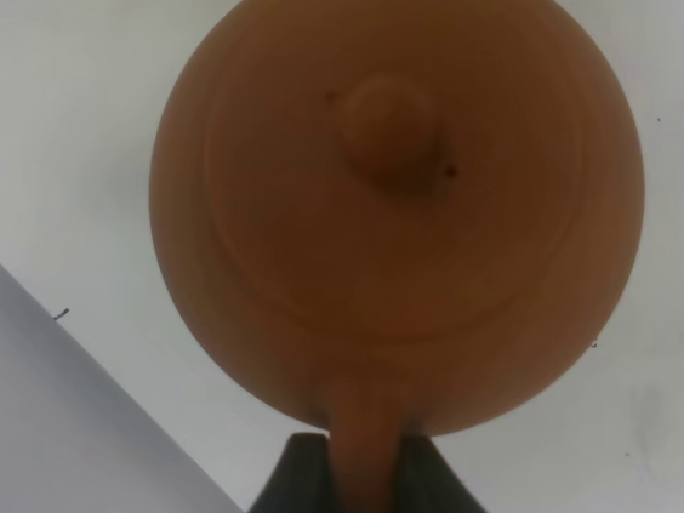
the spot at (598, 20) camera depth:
7.6 inches
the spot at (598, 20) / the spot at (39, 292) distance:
9.4 inches
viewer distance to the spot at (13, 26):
9.5 inches
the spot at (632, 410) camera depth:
10.7 inches
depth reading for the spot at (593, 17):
7.6 inches
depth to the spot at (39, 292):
12.2 inches
